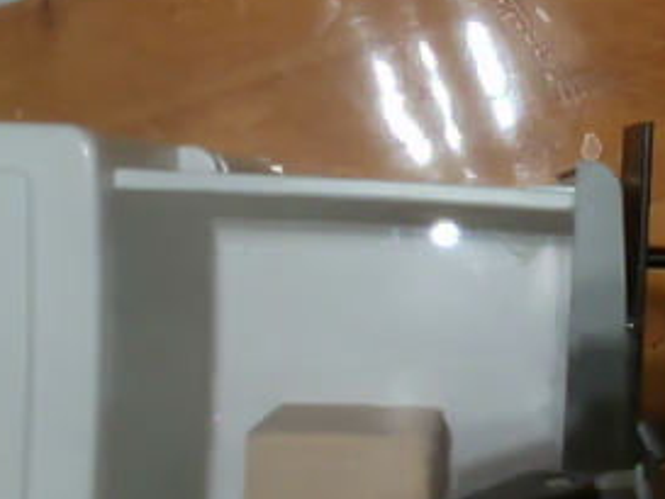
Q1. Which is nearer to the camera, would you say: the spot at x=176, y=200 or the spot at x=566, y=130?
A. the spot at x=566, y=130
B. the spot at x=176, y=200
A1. B

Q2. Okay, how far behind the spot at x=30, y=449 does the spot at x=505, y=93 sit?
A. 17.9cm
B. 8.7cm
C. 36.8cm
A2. A

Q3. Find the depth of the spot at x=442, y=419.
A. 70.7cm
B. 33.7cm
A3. B

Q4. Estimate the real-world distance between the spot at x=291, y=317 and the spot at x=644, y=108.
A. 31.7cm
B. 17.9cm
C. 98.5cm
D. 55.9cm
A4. B

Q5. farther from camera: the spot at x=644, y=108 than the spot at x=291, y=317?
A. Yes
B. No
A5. A

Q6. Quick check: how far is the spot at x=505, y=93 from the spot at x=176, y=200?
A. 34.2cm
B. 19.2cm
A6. B

